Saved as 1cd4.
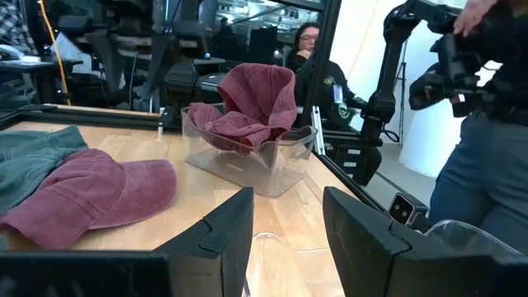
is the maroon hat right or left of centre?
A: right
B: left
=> B: left
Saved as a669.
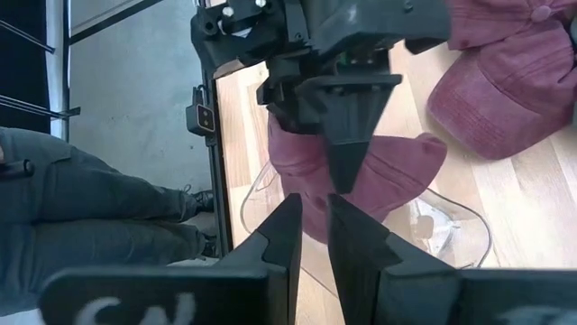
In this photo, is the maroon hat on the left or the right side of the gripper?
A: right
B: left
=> A: right
